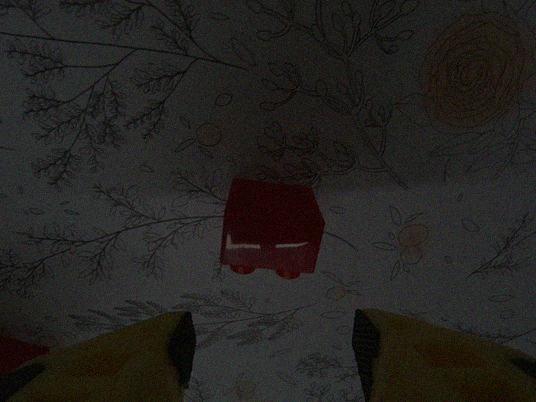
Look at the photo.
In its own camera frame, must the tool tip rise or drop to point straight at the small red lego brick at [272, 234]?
up
